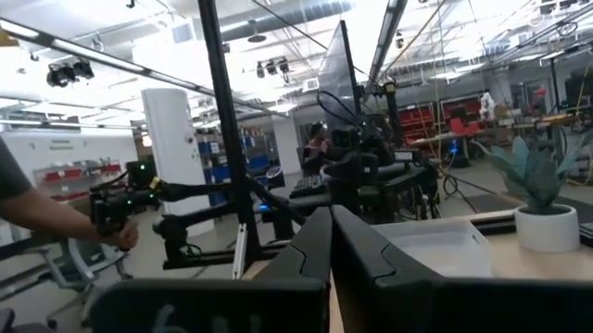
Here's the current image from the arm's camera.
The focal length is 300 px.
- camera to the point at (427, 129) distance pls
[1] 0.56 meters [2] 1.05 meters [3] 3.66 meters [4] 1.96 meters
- [3]
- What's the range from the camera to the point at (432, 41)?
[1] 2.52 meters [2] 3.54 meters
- [2]
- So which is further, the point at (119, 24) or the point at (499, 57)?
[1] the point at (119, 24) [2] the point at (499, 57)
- [2]
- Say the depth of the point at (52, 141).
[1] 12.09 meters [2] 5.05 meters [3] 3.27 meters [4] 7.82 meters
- [3]
